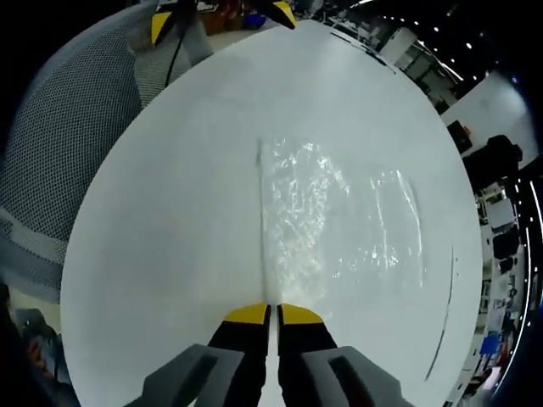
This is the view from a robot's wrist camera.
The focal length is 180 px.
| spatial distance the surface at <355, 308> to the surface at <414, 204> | 19.3 centimeters |
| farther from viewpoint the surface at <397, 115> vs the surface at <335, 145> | the surface at <397, 115> |
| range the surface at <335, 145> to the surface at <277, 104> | 8.8 centimeters |
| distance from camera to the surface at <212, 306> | 11.9 centimeters |
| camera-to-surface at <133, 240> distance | 11.5 centimeters |
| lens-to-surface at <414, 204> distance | 21.8 centimeters |
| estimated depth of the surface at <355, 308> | 14.7 centimeters |
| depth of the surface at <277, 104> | 19.3 centimeters |
